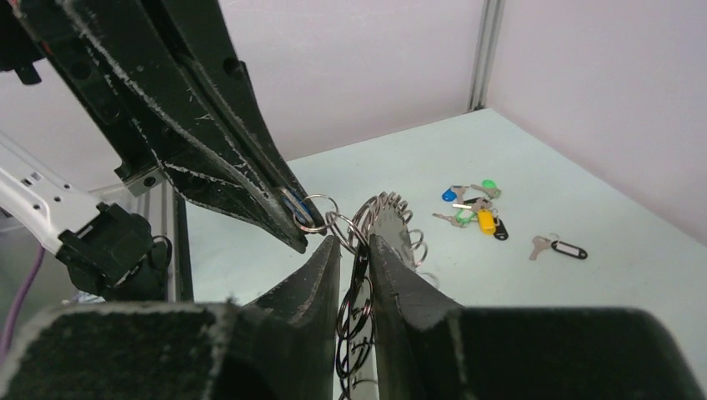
Query: distance camera the point at (94, 242)
A. 0.08 m B. 0.39 m C. 0.83 m D. 0.18 m
Result: B.
Query: For the point at (248, 90) and the point at (376, 107), whose distance to the camera is larger?
A. the point at (248, 90) B. the point at (376, 107)
Result: B.
Query: Give the depth of the point at (224, 185) relative to the camera.
A. 0.37 m B. 0.18 m
Result: B.
Query: If you stretched a string from the point at (537, 29) straight to the point at (178, 222), how long would it be?
A. 0.45 m B. 0.27 m C. 0.75 m D. 0.16 m
Result: C.
Query: Tell me the distance from the camera to the point at (537, 29).
A. 0.41 m B. 0.68 m
Result: B.
Query: How far would I have to move to get from the point at (224, 185) to the point at (94, 242) in a straight line?
A. 0.07 m B. 0.64 m C. 0.15 m D. 0.31 m
Result: D.
Query: how far apart the point at (376, 107) and the point at (263, 222)
A. 1.38 m B. 0.49 m C. 0.69 m D. 0.98 m
Result: C.
Query: which is nearer, the point at (178, 222) or the point at (263, 222)
A. the point at (178, 222) B. the point at (263, 222)
Result: B.
